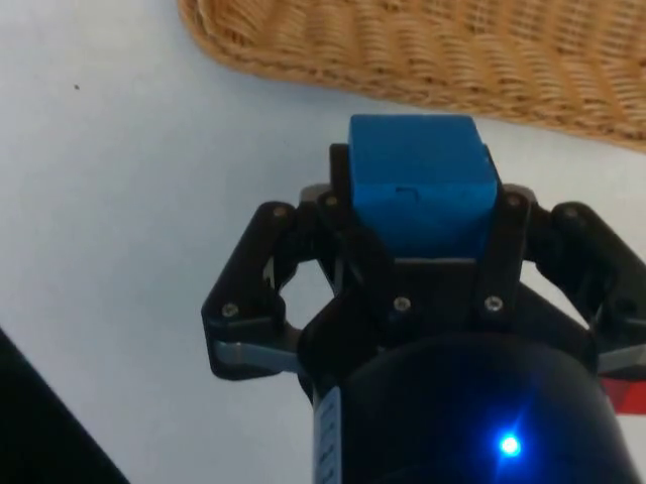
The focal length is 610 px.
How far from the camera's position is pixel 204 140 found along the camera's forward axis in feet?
1.32

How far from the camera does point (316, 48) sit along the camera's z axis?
1.013 ft

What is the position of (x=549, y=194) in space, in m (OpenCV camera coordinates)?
(0.155, -0.041, 0.426)

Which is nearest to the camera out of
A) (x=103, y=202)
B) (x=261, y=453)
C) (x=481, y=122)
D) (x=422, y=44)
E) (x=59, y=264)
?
(x=422, y=44)

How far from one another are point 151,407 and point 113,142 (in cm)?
27.8

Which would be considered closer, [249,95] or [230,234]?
[249,95]

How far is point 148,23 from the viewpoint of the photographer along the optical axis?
356 millimetres

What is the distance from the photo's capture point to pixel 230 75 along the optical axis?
375mm

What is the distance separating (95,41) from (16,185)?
125 mm

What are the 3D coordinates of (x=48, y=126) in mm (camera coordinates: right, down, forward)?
(-177, -81, 396)

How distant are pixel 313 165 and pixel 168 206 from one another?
0.355 ft

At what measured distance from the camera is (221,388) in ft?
1.83

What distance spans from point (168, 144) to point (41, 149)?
0.273 ft

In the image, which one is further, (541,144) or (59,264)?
(59,264)

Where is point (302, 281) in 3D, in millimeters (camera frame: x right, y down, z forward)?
(-18, 23, 475)

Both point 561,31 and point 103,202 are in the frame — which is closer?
point 561,31

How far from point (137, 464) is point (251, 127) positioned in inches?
16.05

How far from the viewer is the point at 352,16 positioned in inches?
12.96

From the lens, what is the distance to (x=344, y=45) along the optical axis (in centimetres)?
31.4

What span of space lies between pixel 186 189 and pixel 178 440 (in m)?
0.30

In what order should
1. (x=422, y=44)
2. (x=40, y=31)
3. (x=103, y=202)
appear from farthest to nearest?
1. (x=103, y=202)
2. (x=40, y=31)
3. (x=422, y=44)

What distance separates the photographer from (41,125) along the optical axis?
39.6cm

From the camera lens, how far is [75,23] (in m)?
0.36
